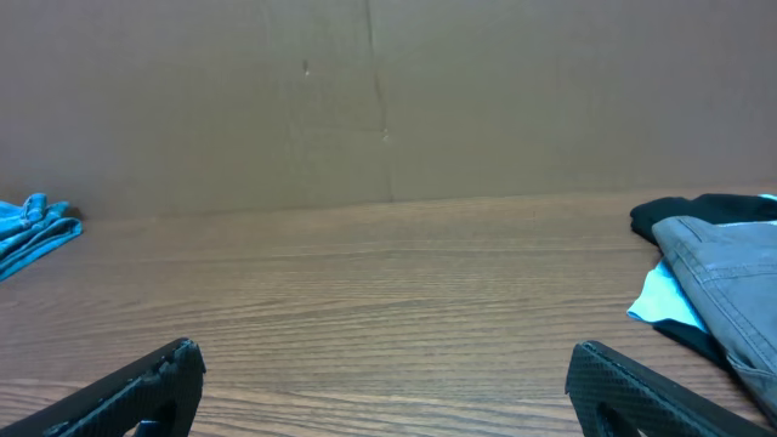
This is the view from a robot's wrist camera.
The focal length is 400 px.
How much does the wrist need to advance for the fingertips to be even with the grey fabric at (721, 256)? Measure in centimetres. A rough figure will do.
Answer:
about 22 centimetres
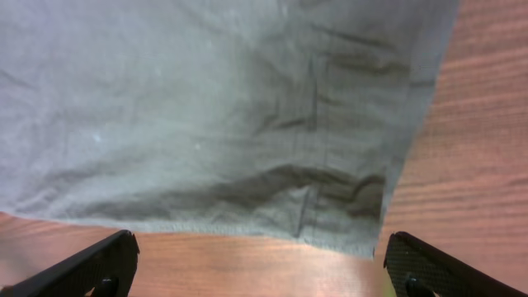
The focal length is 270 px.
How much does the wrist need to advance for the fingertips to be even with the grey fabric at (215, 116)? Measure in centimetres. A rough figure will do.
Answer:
about 12 centimetres
